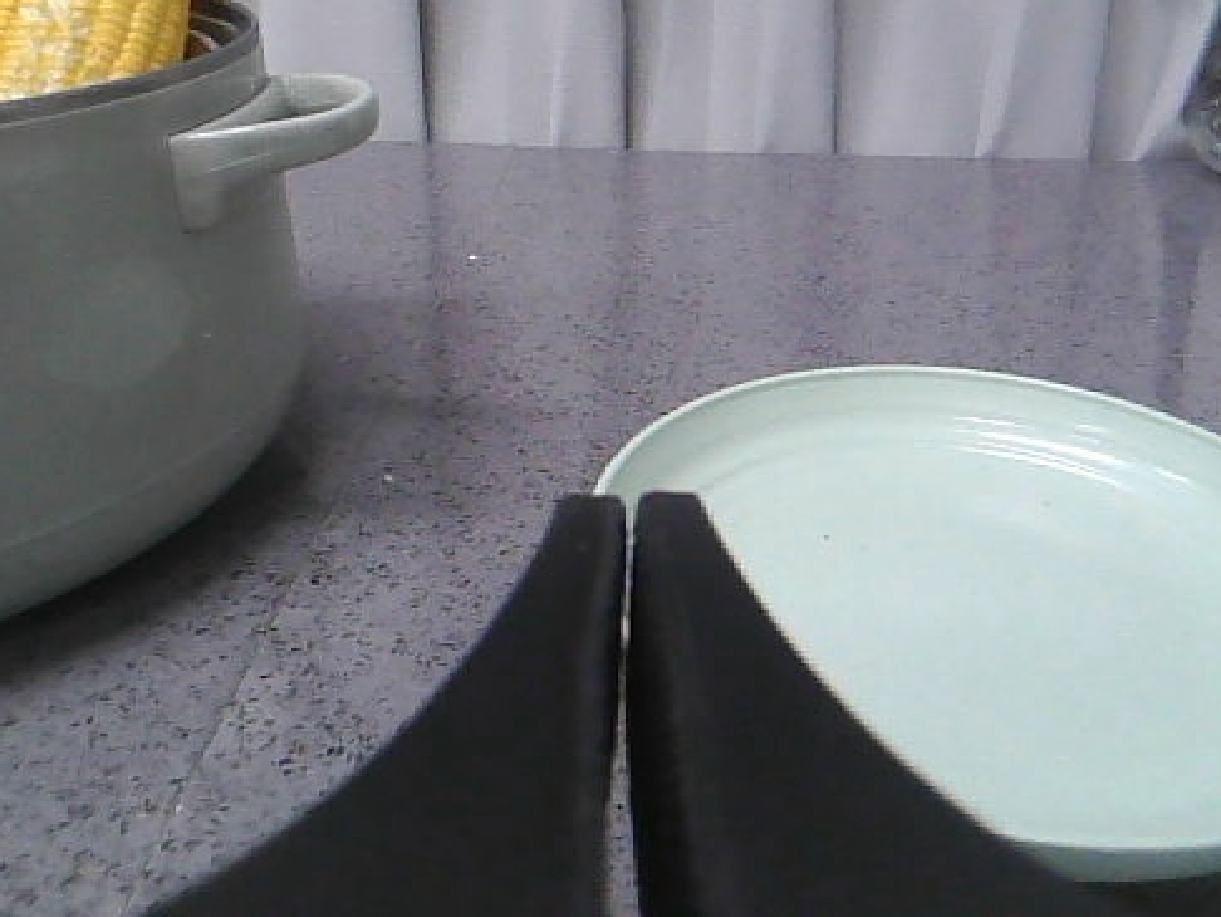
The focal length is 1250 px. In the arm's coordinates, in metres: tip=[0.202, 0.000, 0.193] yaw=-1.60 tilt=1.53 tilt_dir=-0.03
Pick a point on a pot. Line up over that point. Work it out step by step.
Pot: at (66, 320)
Spot straight below the gripper: below the picture
Error right in the picture ≈ -0.126 m
Error up in the picture ≈ 0.161 m
Picture right, in the arm's axes = (cos(yaw), sin(yaw)) = (cos(-1.60), sin(-1.60)) = (-0.029, -1.000)
Picture up, in the arm's axes = (-sin(yaw), cos(yaw)) = (1.000, -0.029)
Move = error right × picture right + error up × picture up = -0.126 × (-0.029, -1.000) + 0.161 × (1.000, -0.029) = (0.165, 0.121) m
Target = tip + move = (0.202, 0.000) + (0.165, 0.121) = (0.367, 0.121) m
Distance to move = √(0.165² + 0.121²) = 0.205 m
Lined up before moving (within 0.02 m)? 0.205 ≥ 0.02, so no
